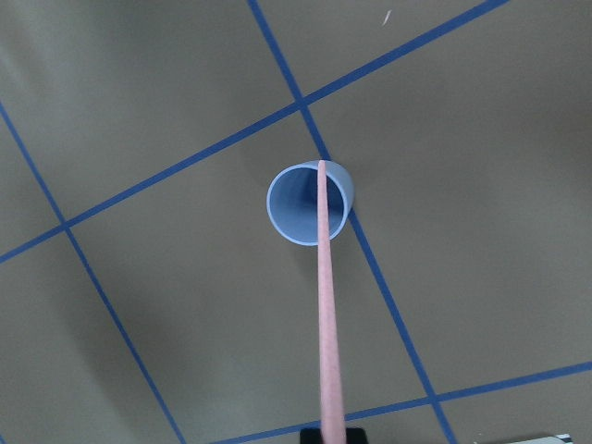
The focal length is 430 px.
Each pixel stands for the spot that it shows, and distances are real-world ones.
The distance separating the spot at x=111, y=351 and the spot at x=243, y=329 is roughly 23.9 centimeters.
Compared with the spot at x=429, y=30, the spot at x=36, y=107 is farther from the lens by 15.9 centimeters.
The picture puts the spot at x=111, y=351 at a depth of 67.1 centimeters.
